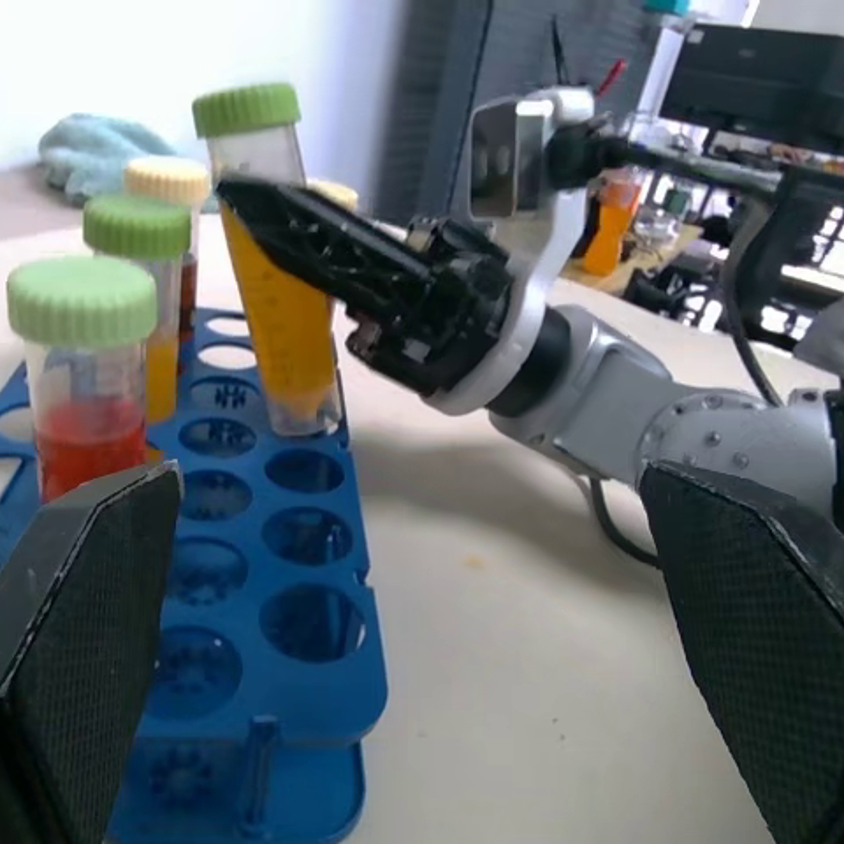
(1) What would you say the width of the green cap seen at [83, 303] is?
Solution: 3.3 centimeters
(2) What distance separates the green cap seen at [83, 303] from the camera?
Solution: 15.5 centimeters
